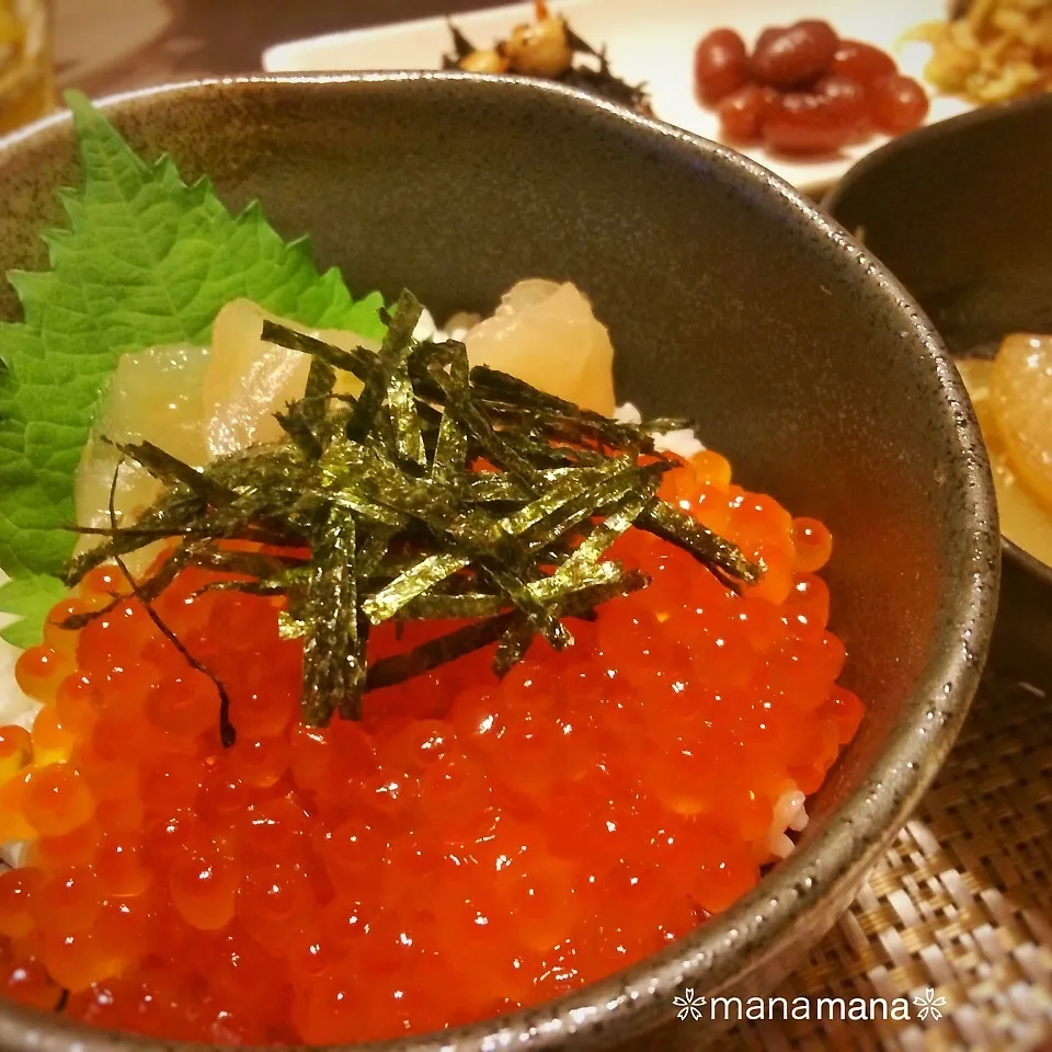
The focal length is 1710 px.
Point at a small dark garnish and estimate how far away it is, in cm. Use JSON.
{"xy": [415, 512], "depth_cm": 19.6}
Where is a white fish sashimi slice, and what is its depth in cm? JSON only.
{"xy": [141, 416], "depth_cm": 22.4}
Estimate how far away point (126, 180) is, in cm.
23.6
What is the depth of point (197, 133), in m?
0.240
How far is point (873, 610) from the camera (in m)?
0.208
